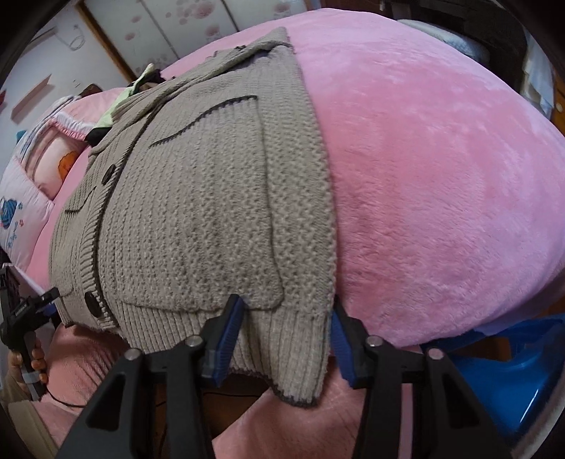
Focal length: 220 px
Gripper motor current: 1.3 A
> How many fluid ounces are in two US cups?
16 fluid ounces
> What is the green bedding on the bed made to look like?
The bedding isn't green; it is pink and looks soft and plush.
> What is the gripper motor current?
1.3 A
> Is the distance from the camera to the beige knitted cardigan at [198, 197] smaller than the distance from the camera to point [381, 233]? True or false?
false
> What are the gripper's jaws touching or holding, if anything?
The jaws are at the lower edge of a knitted garment and seem to be touching or gripping it.
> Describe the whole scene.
A greyish-beige knitted garment with dark buttons lies on a bed with plush pink bedding, with a black and blue gripper at its lower edge. Pillows are piled on the left, and something blue and plastic-looking is at the lower right. Another gripper with a hand on it can be seen at the left edge.
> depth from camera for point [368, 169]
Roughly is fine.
0.10 metres or so.
